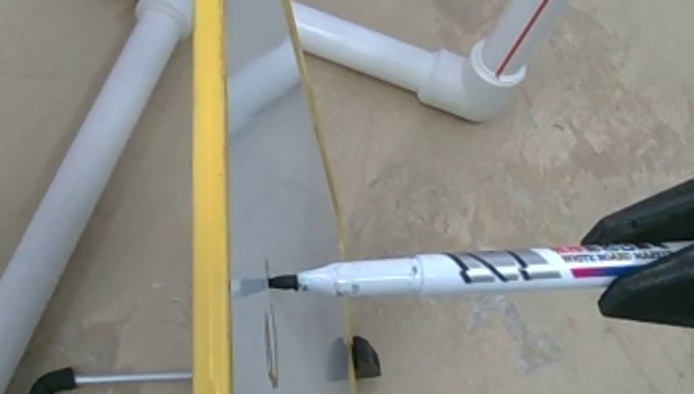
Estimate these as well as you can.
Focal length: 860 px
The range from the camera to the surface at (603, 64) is 23.3 inches.
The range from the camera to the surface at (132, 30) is 19.0 inches.
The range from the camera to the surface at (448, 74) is 20.2 inches.
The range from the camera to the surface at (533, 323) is 18.9 inches.
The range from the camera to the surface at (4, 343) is 14.9 inches.
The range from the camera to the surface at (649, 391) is 18.8 inches.
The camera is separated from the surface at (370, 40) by 20.3 inches.
